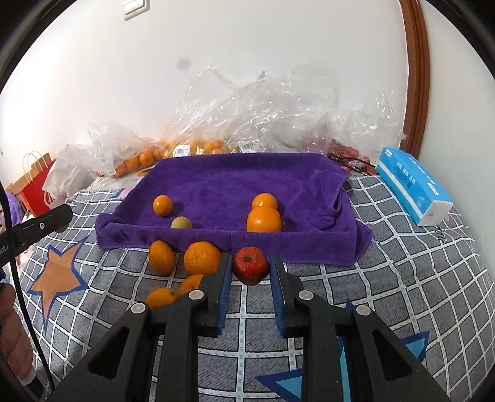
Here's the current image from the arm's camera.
the orange located at [263, 218] or the small red apple located at [251, 268] farther away	the orange
breadth of the orange located at [263, 218]	4 cm
the small red apple located at [251, 268] breadth	2 cm
which farther the yellow-green fruit located at [181, 222] vs the purple towel located at [212, 190]	the purple towel
